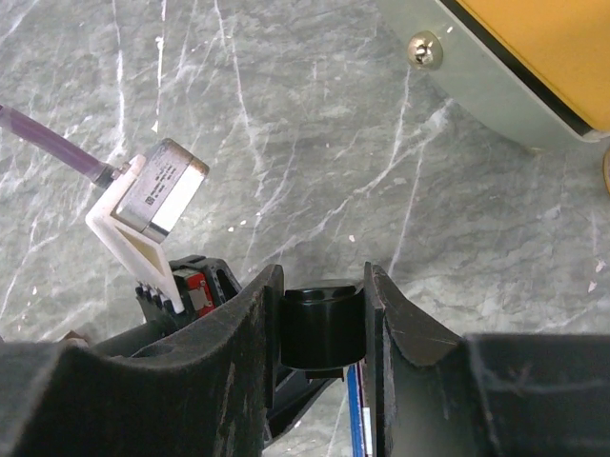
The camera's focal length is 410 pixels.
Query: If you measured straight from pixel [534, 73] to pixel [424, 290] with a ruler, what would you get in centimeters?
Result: 14.9
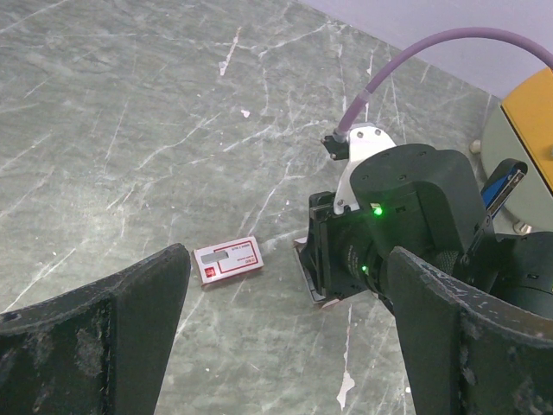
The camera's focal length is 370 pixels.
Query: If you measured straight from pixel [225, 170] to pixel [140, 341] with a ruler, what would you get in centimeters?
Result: 36.3
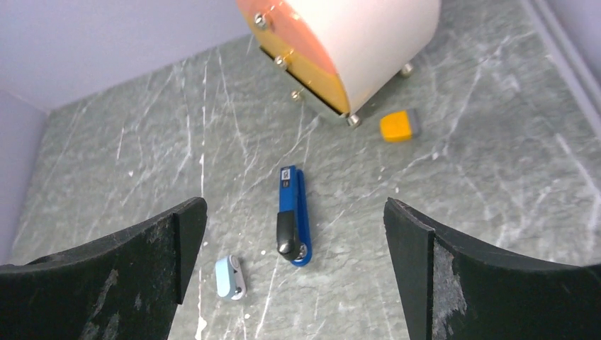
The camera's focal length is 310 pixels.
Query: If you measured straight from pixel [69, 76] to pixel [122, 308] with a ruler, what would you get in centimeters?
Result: 89.0
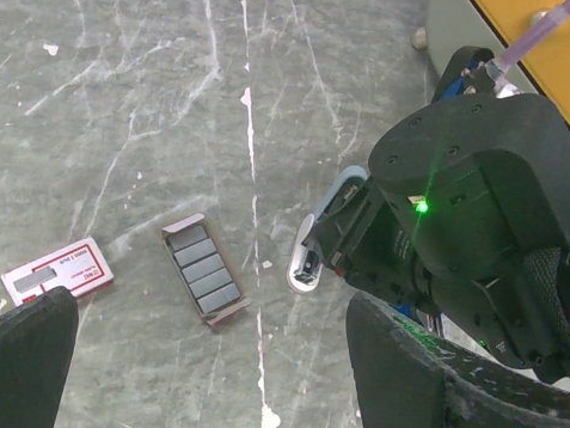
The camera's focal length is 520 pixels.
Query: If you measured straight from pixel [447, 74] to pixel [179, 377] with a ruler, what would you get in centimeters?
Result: 33.1
